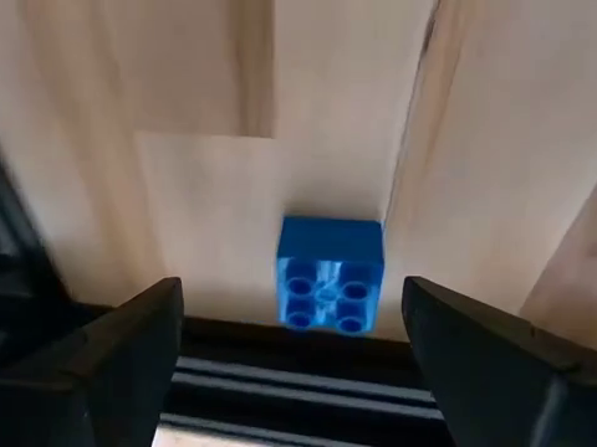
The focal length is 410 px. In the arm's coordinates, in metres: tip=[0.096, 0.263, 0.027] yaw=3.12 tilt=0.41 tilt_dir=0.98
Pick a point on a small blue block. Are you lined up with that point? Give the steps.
Small blue block: at (330, 255)
Where the gripper would land: (306, 259)
Offset right in the picture ~ 0.006 m
Offset up in the picture ~ 0.001 m
Picture right, in the arm's axes = (cos(yaw), sin(yaw)) = (cos(3.12), sin(3.12)) = (-1.000, 0.022)
Picture up, in the arm's axes = (-sin(yaw), cos(yaw)) = (-0.022, -1.000)
Move = offset right * picture right + offset up * picture up = 0.006 * (-1.000, 0.022) + 0.001 * (-0.022, -1.000) = (-0.006, -0.001) m
New position = tip + move = (0.096, 0.263) + (-0.006, -0.001) = (0.090, 0.262) m
Distance to move = sqrt((-0.006)**2 + (-0.001)**2) = 0.006 m
Lined up (within 0.02 m)? 0.006 < 0.02, so yes
